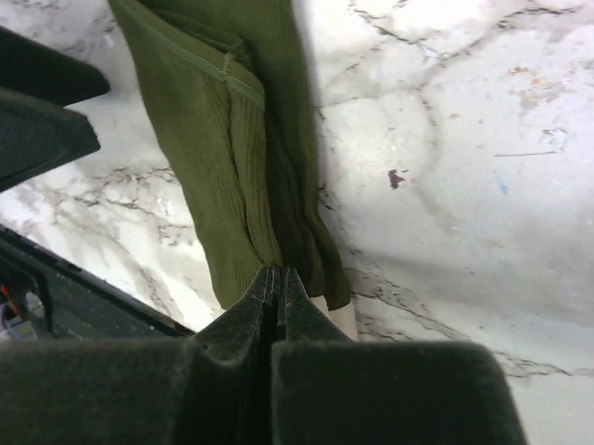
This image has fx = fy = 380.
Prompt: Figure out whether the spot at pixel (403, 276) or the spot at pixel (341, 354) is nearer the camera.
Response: spot at pixel (341, 354)

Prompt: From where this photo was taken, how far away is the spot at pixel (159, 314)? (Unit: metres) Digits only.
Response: 0.28

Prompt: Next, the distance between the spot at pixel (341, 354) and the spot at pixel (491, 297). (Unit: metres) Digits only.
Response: 0.13

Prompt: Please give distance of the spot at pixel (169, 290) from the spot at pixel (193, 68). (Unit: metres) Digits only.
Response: 0.15

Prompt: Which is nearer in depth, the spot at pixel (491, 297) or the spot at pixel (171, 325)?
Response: spot at pixel (491, 297)

